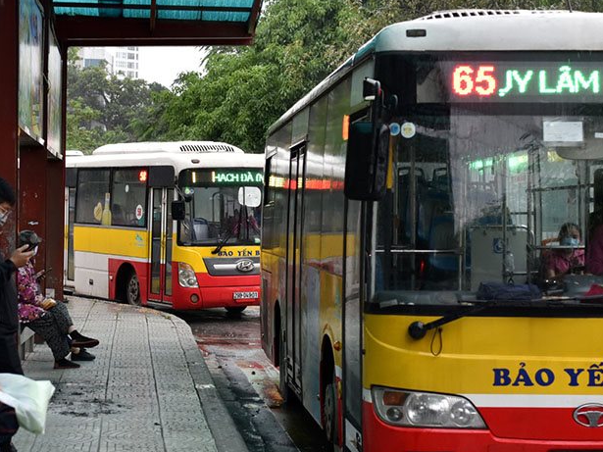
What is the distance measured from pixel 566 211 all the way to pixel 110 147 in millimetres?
21505

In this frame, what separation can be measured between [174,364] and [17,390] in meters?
8.71

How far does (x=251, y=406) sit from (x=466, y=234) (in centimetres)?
636

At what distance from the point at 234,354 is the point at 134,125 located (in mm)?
34914

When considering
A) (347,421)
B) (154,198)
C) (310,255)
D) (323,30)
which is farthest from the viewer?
(323,30)

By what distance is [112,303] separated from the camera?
2411 cm

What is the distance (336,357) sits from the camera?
8.40m

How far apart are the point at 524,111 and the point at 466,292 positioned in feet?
3.44

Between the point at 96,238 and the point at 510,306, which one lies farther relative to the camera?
the point at 96,238

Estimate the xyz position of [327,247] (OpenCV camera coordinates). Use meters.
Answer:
(0.18, 0.15, 8.69)

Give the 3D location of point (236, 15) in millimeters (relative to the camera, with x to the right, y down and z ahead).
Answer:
(-930, -3028, 18114)

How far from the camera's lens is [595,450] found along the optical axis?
678 cm

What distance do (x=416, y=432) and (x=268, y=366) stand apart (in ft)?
30.6

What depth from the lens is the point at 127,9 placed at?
711 inches

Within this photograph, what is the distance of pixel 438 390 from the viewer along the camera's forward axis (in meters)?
6.78

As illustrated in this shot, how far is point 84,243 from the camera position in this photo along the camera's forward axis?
2680 cm

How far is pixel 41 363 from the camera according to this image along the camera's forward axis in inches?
561

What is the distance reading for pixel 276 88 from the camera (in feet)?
121

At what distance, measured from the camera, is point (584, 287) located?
6885mm

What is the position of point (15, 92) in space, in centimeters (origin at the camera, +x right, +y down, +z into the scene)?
(-247, -115, 1088)

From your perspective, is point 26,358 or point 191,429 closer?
point 191,429

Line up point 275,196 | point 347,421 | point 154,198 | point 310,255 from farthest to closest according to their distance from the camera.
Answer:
1. point 154,198
2. point 275,196
3. point 310,255
4. point 347,421

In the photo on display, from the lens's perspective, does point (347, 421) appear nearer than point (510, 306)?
No
